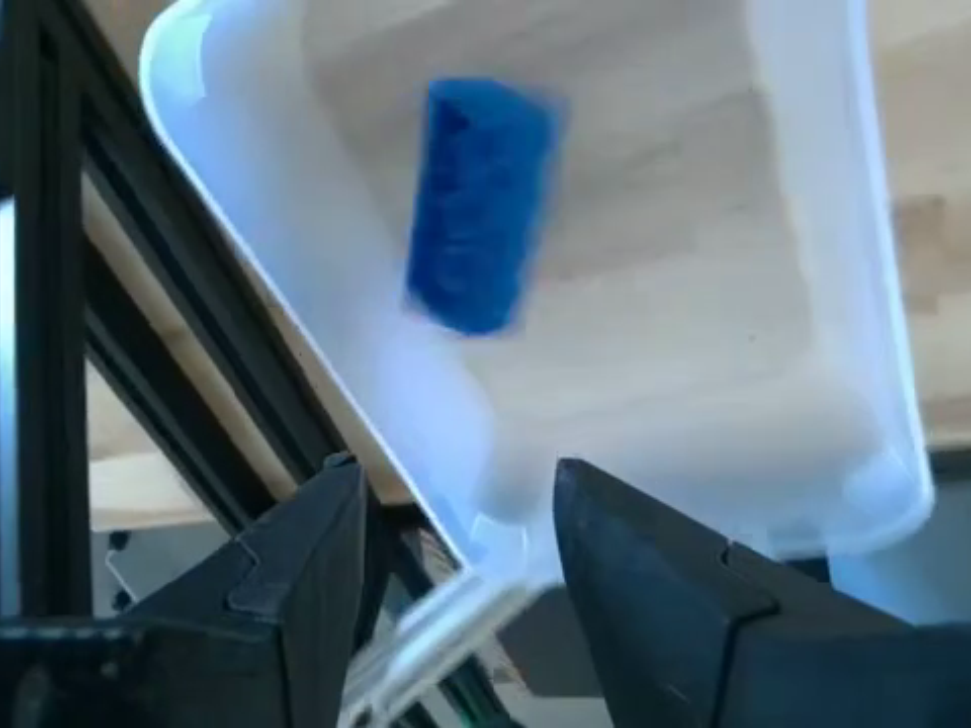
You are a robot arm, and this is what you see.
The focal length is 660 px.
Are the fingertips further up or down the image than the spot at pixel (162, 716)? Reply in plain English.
In the image, the fingertips appear further up.
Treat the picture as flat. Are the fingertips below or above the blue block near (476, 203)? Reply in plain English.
In the picture, the fingertips are below the blue block near (476, 203).
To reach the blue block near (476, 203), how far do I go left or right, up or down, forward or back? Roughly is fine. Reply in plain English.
The fingertips will meet the blue block near (476, 203) after a gripper-frame move of 0 in to the right, 1 in up and 4 in forward.
